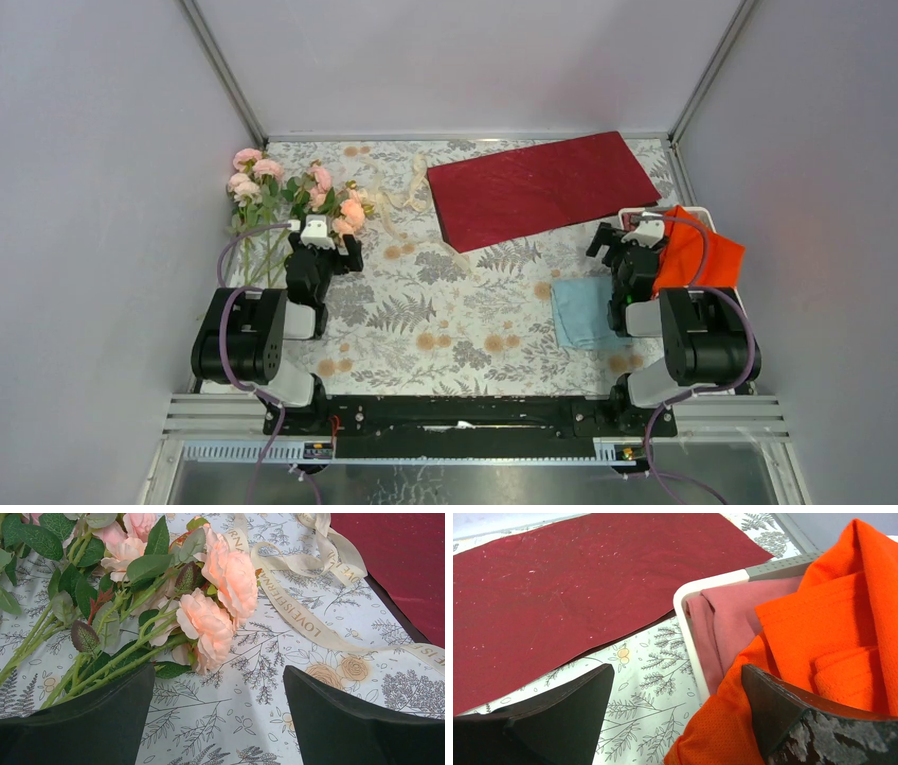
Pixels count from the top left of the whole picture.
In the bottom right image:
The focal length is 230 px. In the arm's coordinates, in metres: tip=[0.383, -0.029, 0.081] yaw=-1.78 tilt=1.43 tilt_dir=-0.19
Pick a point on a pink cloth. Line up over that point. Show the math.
Pink cloth: at (736, 618)
Where the gripper would land: (684, 703)
Gap right in the image ~ 0.043 m
Gap up in the image ~ 0.037 m
Image right, in the arm's axes = (cos(yaw), sin(yaw)) = (cos(-1.78), sin(-1.78)) = (-0.208, -0.978)
Image up, in the arm's axes = (-sin(yaw), cos(yaw)) = (0.978, -0.208)
Move = gap right * image right + gap up * image up = 0.043 * (-0.208, -0.978) + 0.037 * (0.978, -0.208) = (0.027, -0.050) m
Target = tip + move = (0.383, -0.029) + (0.027, -0.050) = (0.410, -0.079) m
Length of the move = sqrt(0.027**2 + (-0.050)**2) = 0.057 m
Lined up already (within 0.02 m)? 0.057 >= 0.02, so no
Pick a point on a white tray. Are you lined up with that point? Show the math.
White tray: at (687, 595)
Where the gripper would land: (684, 703)
Gap right in the image ~ 0.009 m
Gap up in the image ~ 0.063 m
Image right, in the arm's axes = (cos(yaw), sin(yaw)) = (cos(-1.78), sin(-1.78)) = (-0.208, -0.978)
Image up, in the arm's axes = (-sin(yaw), cos(yaw)) = (0.978, -0.208)
Move = gap right * image right + gap up * image up = 0.009 * (-0.208, -0.978) + 0.063 * (0.978, -0.208) = (0.060, -0.022) m
Target = tip + move = (0.383, -0.029) + (0.060, -0.022) = (0.443, -0.051) m
Length of the move = sqrt(0.060**2 + (-0.022)**2) = 0.064 m
Lined up (within 0.02 m)? 0.064 >= 0.02, so no
